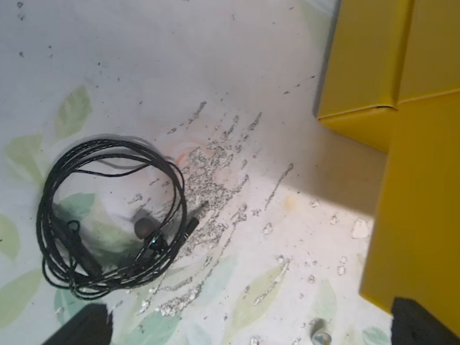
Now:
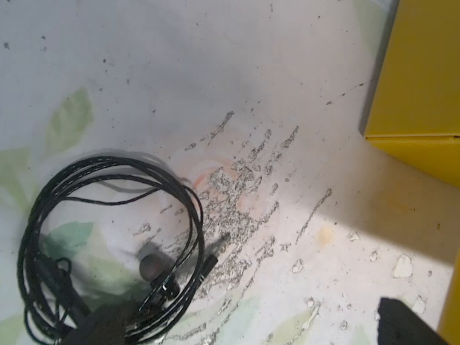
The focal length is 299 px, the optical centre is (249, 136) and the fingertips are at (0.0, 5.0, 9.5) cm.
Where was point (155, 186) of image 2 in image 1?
[145, 163]
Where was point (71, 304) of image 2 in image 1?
[81, 255]
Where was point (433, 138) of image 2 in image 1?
[363, 111]
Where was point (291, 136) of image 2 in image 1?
[256, 120]
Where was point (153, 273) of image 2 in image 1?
[145, 232]
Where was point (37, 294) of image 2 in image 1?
[52, 248]
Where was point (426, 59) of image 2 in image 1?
[357, 51]
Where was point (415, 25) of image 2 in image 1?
[350, 26]
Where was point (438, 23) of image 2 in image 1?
[365, 22]
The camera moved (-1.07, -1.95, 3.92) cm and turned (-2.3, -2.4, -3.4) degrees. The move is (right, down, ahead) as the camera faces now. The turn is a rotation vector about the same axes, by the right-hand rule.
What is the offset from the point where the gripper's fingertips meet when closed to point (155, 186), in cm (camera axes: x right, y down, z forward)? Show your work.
In image 1: (145, 163)
Lens distortion: small
With the camera's turn undone = (145, 163) rotated by (2.3, 2.4, 3.4) degrees = (158, 145)
Disparity in y = 145 − 186 = -41 px
Pixels from centre = 145 − 136 = 9 px
Depth = (focal length × move down − pixels from centre × move ahead) ÷ disparity = (299 × (-1.95) − 9 × 3.92) ÷ (-41) = (-583.05 − 35.28) ÷ (-41) = -618.33 ÷ (-41) = 15.1 cm
Right of the camera = (x − centre x) × depth ÷ focal length = (155 − 249) × 15.1 ÷ 299 = -4.7 cm
Down from the camera = (y − centre y) × depth ÷ focal length = (186 − 136) × 15.1 ÷ 299 = 2.5 cm
Offset = (right, down, depth) − fingertips = (-4.7, 2.5, 15.1) − (0.0, 5.0, 9.5) = (-4.7, -2.5, 5.6) cm
Is that point where the fingertips would close? no
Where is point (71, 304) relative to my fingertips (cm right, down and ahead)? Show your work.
In image 1: (81, 255)
Lens distortion: small
With the camera's turn undone = (81, 255) rotated by (2.3, 2.4, 3.4) degrees = (93, 229)
Disparity in y = 229 − 304 = -75 px
Pixels from centre = 229 − 136 = 93 px
Depth = (focal length × move down − pixels from centre × move ahead) ÷ disparity = (299 × (-1.95) − 93 × 3.92) ÷ (-75) = (-583.05 − 364.56) ÷ (-75) = -947.61 ÷ (-75) = 12.6 cm
Right of the camera ≈ -7.5 cm
Down from the camera ≈ 6.6 cm
Offset = (right, down, depth) − fingertips = (-7.5, 6.6, 12.6) − (0.0, 5.0, 9.5) = (-7.5, 1.6, 3.1) cm
Is that point where the fingertips would close? no
